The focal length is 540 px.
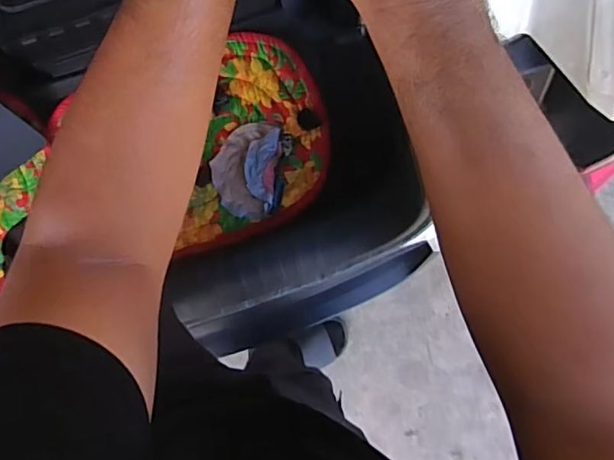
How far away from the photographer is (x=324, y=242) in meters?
0.844

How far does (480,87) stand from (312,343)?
4.204ft

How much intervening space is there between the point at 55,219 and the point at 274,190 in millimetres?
593

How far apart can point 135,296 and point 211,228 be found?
600 millimetres

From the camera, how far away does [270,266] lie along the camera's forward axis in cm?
84.4

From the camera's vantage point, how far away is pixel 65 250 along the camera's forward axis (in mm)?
295

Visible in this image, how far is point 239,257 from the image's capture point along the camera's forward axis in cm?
82.9

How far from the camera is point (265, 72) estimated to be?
91.0 centimetres

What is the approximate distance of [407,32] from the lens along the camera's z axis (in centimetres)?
27.2

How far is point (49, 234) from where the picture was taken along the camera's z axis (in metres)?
0.293

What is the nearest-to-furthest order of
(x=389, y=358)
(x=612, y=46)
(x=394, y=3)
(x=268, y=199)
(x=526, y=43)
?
(x=394, y=3)
(x=612, y=46)
(x=526, y=43)
(x=268, y=199)
(x=389, y=358)

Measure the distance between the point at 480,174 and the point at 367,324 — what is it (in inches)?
52.42

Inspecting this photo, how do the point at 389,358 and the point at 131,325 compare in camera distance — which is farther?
the point at 389,358

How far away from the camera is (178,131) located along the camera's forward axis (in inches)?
12.32

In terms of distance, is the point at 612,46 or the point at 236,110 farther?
the point at 236,110

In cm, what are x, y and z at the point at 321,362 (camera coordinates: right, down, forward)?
(3.3, 35.1, 150.9)

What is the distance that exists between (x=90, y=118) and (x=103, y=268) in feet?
0.286

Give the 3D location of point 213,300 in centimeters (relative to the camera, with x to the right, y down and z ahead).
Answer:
(-15.0, 11.0, 85.4)

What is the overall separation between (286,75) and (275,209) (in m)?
0.239

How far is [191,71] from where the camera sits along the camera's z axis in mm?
300

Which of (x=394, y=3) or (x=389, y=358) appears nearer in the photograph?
(x=394, y=3)

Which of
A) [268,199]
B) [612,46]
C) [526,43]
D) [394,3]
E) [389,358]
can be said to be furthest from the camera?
[389,358]

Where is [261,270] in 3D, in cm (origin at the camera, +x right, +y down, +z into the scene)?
(-7.3, 6.2, 84.5)
